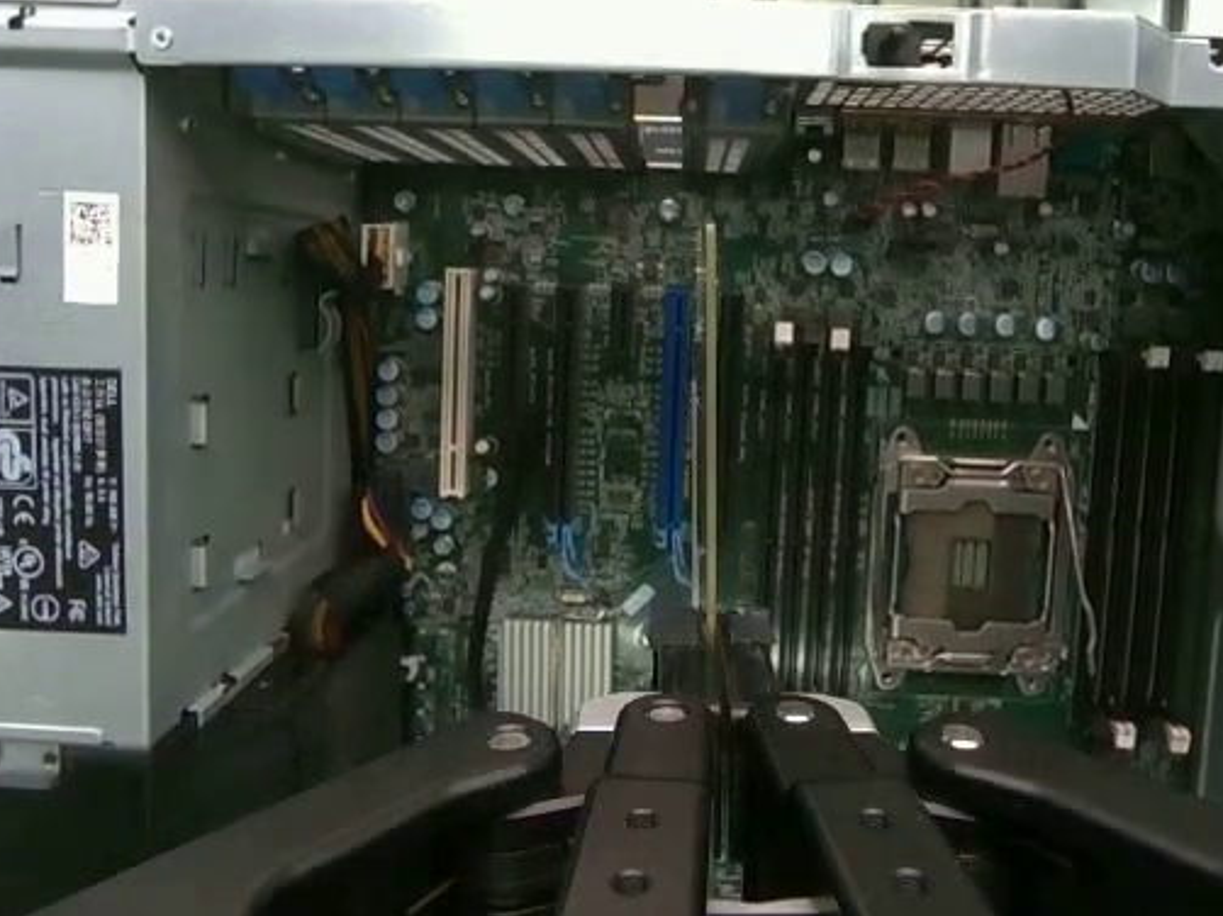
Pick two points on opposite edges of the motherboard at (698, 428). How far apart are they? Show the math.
Actual span ≈ 31.3 cm
Edges: (373, 421), (1197, 441)
Span in the image = √((1197 − 373)² + (441 − 421)²) = 824 px
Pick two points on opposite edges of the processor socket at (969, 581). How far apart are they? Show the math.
Actual span ≈ 8.3 cm
Edges: (965, 672), (976, 458)
Span in the image = √((976 − 965)² + (672 − 458)²) = 214 px
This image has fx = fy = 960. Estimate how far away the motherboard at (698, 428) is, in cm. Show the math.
Distance from the camera = focal length × actual span ÷ span in the image = 960 × 31.3 ÷ 824 = 36.5 cm
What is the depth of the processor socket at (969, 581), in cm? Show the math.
Distance from the camera = focal length × actual span ÷ span in the image = 960 × 8.3 ÷ 214 = 37.2 cm
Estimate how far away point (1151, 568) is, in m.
0.364
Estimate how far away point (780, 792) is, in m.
0.093
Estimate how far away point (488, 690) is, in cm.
37.8
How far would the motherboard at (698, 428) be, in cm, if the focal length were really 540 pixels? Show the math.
Distance from the camera = focal length × actual span ÷ span in the image = 540 × 31.3 ÷ 824 = 20.5 cm
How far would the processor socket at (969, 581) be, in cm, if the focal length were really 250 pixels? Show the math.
Distance from the camera = focal length × actual span ÷ span in the image = 250 × 8.3 ÷ 214 = 9.7 cm
